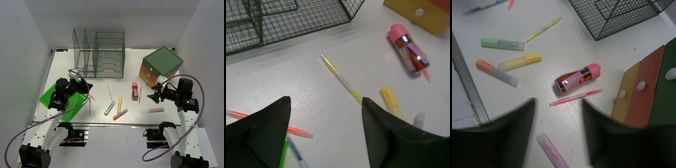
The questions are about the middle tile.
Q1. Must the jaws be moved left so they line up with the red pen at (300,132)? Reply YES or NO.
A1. YES

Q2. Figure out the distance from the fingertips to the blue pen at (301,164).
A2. Close to 20.1 cm.

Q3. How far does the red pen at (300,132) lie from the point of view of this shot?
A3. 31.9 cm or so.

